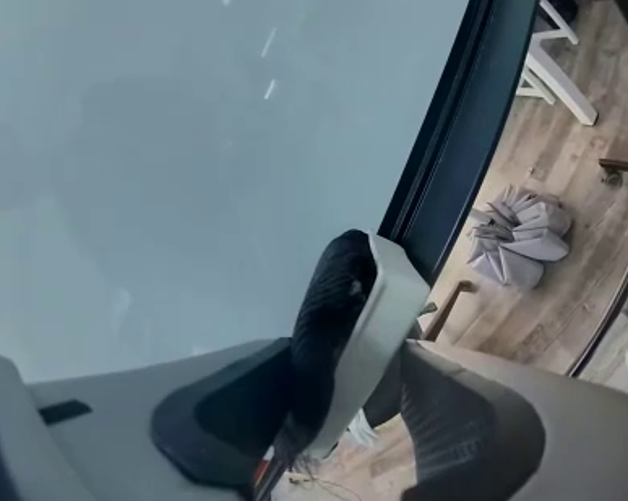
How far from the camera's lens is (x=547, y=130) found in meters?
0.67

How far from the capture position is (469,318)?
95.6 cm

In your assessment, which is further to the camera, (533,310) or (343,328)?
(533,310)

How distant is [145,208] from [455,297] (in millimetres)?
1202

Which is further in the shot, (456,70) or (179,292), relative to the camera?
(179,292)

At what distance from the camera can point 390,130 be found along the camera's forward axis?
0.11 metres

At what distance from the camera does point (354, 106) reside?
0.342 feet

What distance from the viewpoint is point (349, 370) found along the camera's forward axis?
0.282 ft

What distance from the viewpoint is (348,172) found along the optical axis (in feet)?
0.38

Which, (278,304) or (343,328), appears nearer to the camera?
(343,328)

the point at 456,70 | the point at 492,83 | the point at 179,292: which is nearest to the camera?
the point at 492,83

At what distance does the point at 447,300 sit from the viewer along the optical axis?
1052 millimetres

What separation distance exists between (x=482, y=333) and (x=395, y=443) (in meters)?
0.78

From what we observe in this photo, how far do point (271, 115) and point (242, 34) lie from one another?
44 mm

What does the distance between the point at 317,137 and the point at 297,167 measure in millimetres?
17

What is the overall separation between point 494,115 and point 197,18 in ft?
0.46

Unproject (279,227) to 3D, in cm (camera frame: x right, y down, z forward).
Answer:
(-1.7, -1.1, 12.3)

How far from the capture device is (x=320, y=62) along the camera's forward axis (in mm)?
97

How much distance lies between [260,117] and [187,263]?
0.08 metres

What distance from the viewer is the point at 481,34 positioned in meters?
0.08

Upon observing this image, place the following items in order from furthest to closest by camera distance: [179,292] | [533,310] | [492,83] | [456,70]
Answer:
1. [533,310]
2. [179,292]
3. [456,70]
4. [492,83]

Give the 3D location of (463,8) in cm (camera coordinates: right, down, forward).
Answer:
(7.8, -13.3, 8.1)

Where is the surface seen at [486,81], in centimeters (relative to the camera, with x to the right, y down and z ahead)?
(7.3, -7.3, 7.6)
